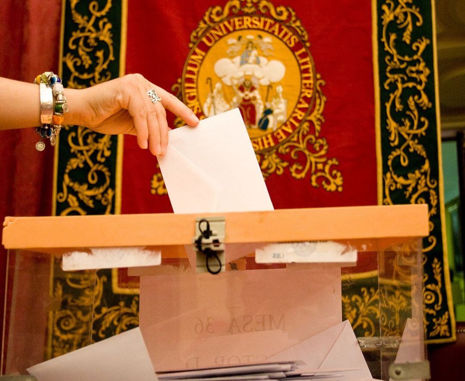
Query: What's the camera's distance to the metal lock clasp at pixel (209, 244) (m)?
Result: 0.801 m
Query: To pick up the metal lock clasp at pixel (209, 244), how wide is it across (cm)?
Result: 3.4 cm
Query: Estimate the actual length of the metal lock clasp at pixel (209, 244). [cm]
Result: 6.2 cm
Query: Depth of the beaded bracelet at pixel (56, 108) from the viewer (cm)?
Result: 100.6 cm
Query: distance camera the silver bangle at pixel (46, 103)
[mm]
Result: 1003 mm
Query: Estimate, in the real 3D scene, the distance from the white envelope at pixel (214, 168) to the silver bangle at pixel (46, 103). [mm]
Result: 258 mm
